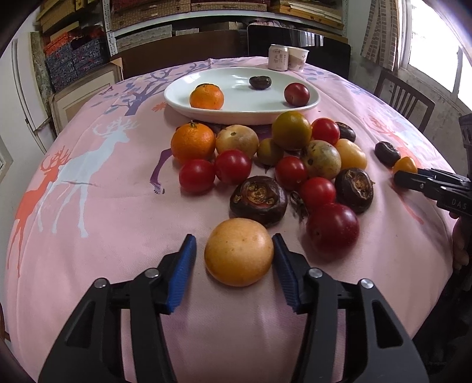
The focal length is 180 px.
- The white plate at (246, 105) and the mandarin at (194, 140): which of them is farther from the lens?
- The white plate.
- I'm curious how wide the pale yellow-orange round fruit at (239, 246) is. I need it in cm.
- 3.9 centimetres.
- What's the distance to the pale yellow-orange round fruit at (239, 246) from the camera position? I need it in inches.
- 3.8 inches.
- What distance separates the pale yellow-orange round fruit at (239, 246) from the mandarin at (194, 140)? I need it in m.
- 0.106 metres.
